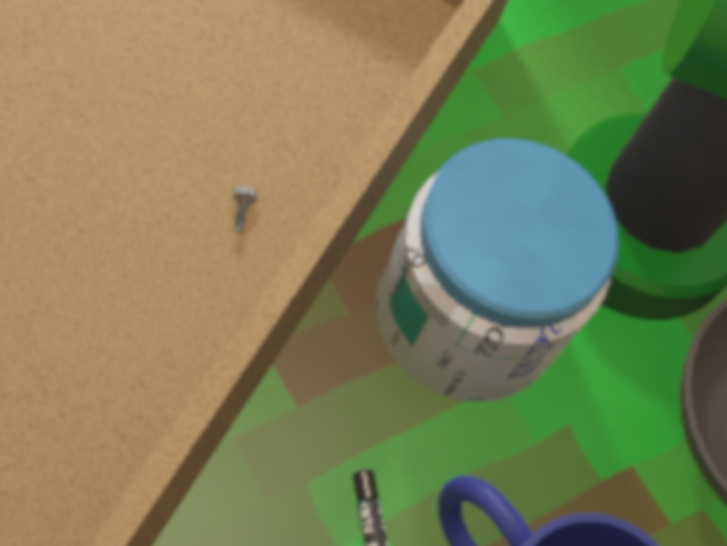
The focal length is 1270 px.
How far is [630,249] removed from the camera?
58.5cm

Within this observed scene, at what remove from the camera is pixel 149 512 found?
0.458 m

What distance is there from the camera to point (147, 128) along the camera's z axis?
60.4cm

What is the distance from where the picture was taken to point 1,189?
0.577 meters

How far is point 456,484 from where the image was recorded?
1.594 ft

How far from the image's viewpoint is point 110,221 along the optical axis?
1.903 feet

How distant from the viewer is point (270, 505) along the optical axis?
0.539 metres

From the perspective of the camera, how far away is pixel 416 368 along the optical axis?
0.560 m
